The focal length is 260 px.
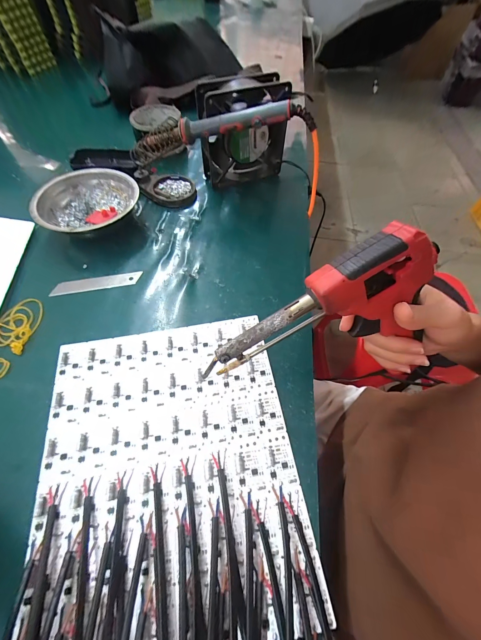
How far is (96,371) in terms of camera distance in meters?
0.26

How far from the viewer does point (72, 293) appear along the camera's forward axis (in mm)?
304

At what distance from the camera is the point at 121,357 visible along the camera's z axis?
0.26 meters

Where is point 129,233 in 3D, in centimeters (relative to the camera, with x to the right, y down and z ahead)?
(-15.2, -11.9, 35.9)

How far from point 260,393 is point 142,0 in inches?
65.55

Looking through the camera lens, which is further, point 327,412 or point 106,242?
point 327,412

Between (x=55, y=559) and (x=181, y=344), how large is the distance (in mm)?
181

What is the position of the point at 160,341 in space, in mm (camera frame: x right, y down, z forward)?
(-82, 22, 271)

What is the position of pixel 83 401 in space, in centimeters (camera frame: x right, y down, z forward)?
(-14.3, 7.5, 23.9)

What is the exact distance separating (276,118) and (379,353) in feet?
0.91

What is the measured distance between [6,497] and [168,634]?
154mm

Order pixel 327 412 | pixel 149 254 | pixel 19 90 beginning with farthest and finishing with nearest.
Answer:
pixel 19 90 > pixel 327 412 > pixel 149 254

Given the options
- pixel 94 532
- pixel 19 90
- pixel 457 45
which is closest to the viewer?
pixel 94 532

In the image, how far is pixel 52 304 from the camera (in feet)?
0.97

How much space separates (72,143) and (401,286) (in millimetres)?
1031

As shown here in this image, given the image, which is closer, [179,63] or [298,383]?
[298,383]

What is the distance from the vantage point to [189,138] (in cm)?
34.0

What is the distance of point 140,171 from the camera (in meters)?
0.40

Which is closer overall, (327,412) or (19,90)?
(327,412)

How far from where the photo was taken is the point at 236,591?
7.05 inches

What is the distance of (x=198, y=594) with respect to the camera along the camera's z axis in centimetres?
17.8

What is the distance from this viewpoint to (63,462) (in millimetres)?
215

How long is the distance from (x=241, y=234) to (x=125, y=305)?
0.19 meters
